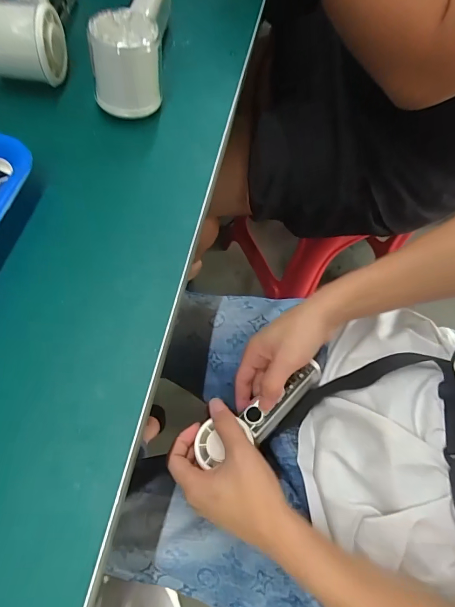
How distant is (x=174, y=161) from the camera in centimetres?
33.4

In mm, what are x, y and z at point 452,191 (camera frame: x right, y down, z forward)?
(325, -163, 556)

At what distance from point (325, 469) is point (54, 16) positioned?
0.469 m

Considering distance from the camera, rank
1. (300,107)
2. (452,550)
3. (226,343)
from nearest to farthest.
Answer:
1. (452,550)
2. (226,343)
3. (300,107)

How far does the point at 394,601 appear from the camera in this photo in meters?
0.254

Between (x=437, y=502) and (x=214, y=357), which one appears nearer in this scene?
(x=437, y=502)

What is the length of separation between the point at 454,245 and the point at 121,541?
1.416ft

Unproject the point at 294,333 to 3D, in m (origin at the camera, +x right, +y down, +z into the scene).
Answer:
(0.063, 0.028, 0.353)

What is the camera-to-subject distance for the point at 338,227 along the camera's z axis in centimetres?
60.4

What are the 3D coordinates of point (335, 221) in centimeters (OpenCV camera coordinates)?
(17.0, -13.0, 59.4)

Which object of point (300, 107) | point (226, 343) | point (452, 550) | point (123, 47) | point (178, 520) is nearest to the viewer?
point (123, 47)

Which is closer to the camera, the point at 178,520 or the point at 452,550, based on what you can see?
the point at 452,550

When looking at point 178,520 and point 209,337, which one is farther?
point 209,337

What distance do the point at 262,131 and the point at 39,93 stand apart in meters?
0.385

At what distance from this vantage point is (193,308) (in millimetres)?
484

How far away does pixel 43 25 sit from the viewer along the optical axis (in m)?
0.278

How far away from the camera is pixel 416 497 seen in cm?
30.9

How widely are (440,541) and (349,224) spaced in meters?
0.433

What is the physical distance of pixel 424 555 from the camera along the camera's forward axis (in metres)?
0.302

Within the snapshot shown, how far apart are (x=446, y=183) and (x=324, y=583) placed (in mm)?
523

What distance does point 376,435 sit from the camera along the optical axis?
0.337 meters

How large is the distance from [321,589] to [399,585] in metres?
0.057

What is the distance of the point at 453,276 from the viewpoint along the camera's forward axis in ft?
1.163
